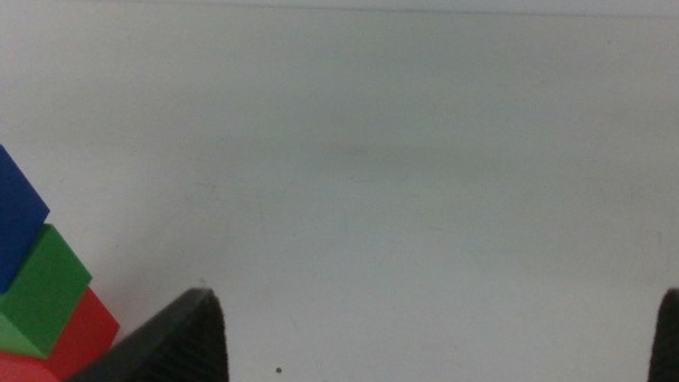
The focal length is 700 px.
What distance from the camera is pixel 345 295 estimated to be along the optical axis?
17.56 inches

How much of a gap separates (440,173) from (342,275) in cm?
10.6

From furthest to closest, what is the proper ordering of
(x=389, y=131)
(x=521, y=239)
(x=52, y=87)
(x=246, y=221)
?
(x=52, y=87) → (x=389, y=131) → (x=246, y=221) → (x=521, y=239)

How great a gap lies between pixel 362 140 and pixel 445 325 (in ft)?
0.545

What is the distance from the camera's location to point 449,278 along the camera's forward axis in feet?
1.456

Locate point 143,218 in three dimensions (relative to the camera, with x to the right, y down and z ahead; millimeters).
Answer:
(-135, 18, 507)

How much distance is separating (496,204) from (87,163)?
304 millimetres

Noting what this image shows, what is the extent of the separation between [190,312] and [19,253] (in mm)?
262

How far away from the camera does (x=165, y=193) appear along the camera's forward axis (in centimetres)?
51.9

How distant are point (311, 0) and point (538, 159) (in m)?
0.272

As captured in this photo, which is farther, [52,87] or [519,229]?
[52,87]

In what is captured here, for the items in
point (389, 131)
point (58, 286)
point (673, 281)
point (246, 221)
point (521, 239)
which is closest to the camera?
point (58, 286)

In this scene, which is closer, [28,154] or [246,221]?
[246,221]

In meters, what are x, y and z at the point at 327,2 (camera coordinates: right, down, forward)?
(-0.012, -0.173, 0.642)

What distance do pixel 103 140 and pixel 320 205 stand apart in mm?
187

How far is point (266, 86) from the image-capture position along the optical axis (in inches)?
22.89

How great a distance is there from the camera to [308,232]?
1.580ft

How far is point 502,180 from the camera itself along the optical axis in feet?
1.600

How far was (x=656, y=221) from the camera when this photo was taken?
449mm

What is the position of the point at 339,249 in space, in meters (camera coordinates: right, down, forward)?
(0.000, 0.038, 0.469)

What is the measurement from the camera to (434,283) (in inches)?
17.43

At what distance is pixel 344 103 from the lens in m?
0.558

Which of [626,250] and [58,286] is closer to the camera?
[58,286]
